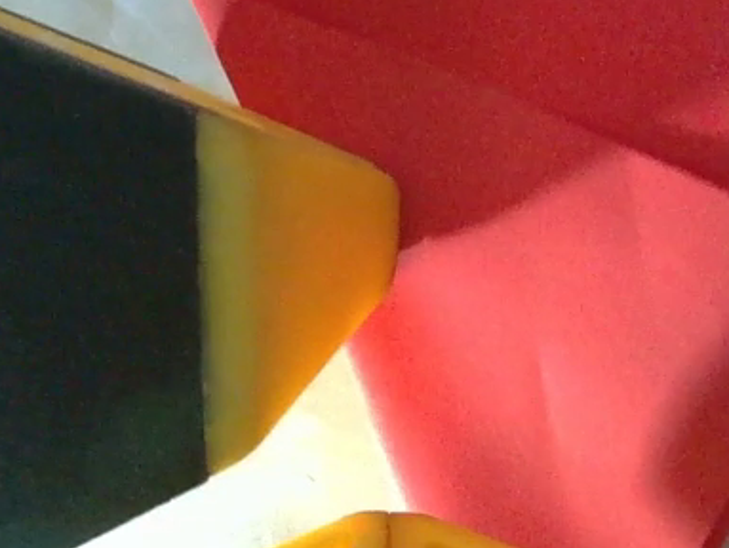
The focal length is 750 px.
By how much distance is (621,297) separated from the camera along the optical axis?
0.281 feet

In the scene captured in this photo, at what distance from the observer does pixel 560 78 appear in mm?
86

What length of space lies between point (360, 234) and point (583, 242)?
0.026 m

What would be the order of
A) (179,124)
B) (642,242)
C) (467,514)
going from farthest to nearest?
(467,514)
(642,242)
(179,124)

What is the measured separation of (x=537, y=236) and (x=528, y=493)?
0.034 metres

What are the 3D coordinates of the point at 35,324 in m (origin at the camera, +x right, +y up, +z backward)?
(-0.027, -0.004, -0.061)

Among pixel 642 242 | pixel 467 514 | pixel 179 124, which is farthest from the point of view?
pixel 467 514

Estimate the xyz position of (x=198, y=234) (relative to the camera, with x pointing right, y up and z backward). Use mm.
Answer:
(-14, 3, -66)

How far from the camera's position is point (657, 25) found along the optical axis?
0.079 metres

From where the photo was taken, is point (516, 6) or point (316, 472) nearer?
point (516, 6)

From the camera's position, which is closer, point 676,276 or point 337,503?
point 676,276

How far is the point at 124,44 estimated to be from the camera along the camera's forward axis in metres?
0.129

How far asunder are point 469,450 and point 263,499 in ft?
0.146

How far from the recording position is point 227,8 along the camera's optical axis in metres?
0.114

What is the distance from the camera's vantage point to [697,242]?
0.079m

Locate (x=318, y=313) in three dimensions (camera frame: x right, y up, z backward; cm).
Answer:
(-0.5, -0.4, -8.3)

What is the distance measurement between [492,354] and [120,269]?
5.1 centimetres

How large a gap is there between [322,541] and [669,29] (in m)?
0.066

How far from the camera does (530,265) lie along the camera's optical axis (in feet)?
0.300

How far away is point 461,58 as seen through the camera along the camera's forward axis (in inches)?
3.65

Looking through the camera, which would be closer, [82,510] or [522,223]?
[82,510]

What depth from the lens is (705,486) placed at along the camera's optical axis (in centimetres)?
8.4

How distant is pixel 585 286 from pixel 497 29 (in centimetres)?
3.3
